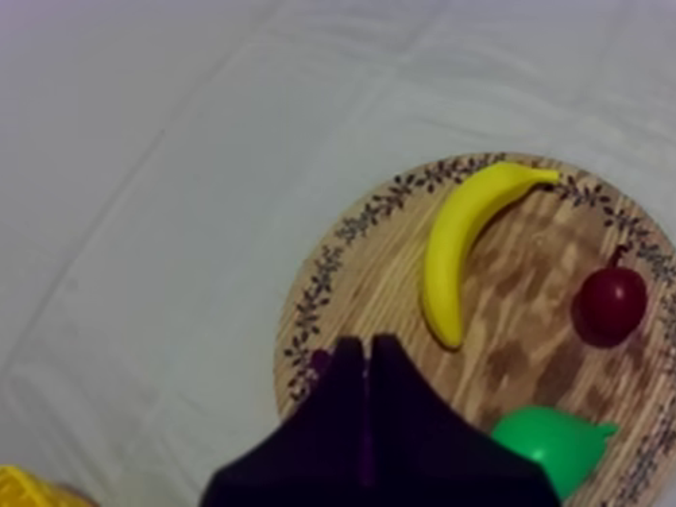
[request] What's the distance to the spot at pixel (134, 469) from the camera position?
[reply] 42.8 centimeters
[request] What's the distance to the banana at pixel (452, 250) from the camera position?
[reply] 38.6 centimeters
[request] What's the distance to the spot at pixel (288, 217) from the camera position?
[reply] 49.0 centimeters
